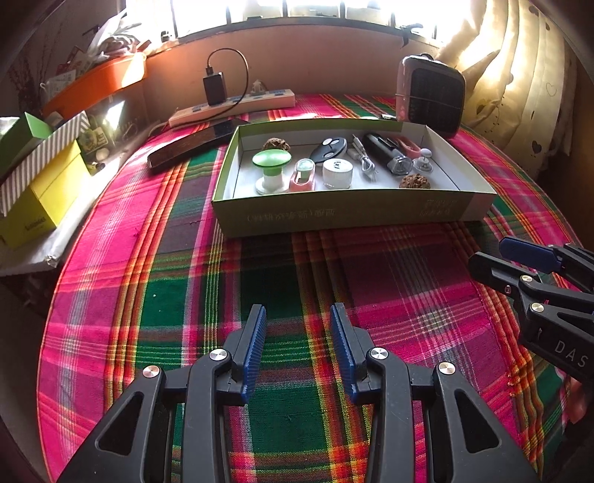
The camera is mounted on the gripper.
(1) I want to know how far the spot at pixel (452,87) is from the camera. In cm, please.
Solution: Approx. 21.5 cm
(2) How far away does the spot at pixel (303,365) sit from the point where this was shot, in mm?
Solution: Approx. 111 mm
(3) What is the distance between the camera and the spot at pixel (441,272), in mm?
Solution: Approx. 141 mm
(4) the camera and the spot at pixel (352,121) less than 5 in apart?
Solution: No
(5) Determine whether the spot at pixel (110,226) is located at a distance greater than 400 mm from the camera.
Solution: No
